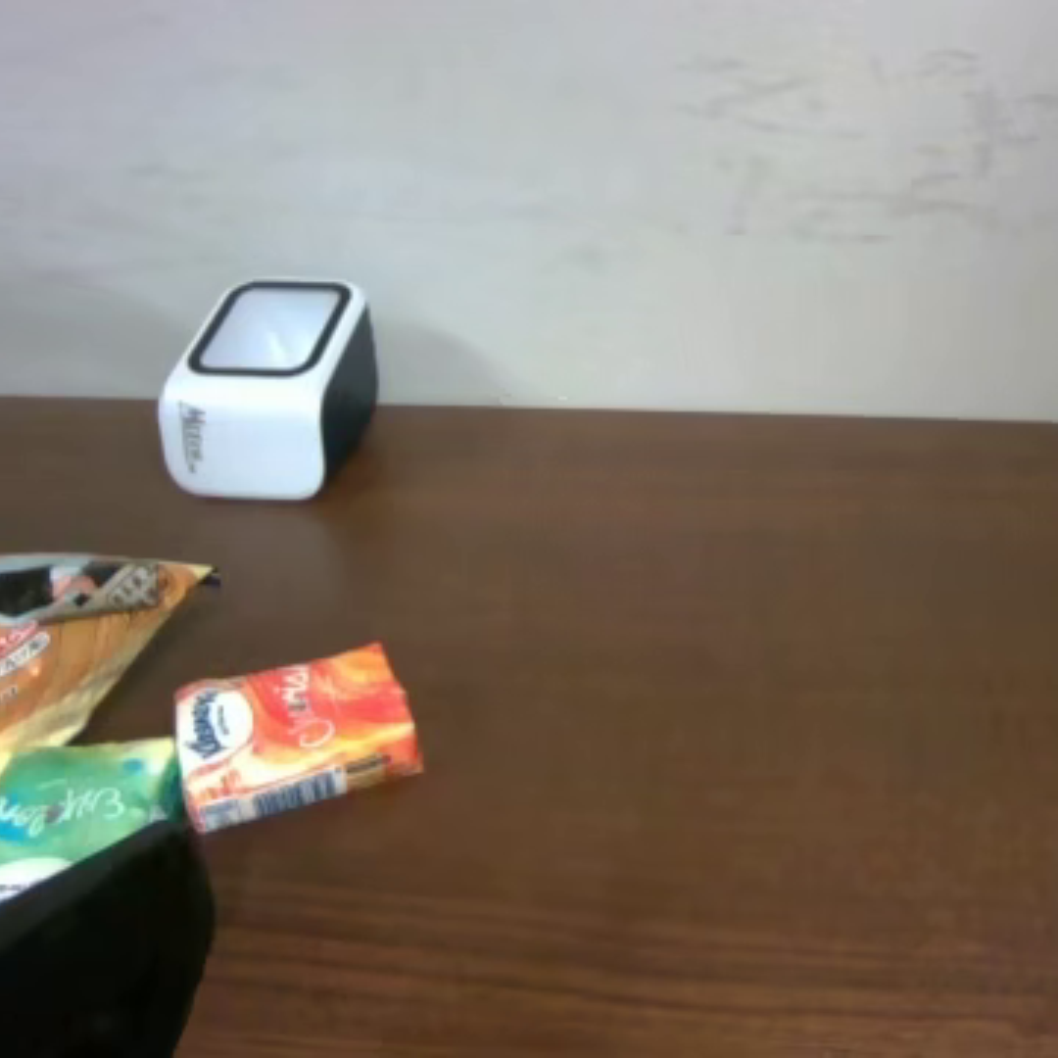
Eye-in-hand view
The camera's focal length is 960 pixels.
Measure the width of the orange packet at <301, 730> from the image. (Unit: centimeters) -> Approx. 4.8 centimetres
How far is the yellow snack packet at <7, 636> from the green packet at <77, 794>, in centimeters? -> Approx. 7.1 centimetres
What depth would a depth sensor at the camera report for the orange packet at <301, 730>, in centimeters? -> Approx. 32.3 centimetres
